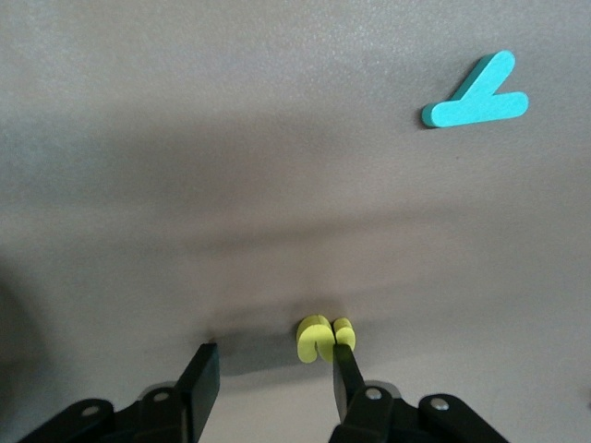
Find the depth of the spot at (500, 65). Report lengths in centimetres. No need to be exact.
12
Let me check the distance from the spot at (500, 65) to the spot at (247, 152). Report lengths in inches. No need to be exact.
4
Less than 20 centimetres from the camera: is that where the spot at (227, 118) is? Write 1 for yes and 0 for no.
1
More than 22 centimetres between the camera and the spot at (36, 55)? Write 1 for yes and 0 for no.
0
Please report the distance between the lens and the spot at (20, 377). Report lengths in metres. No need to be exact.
0.15
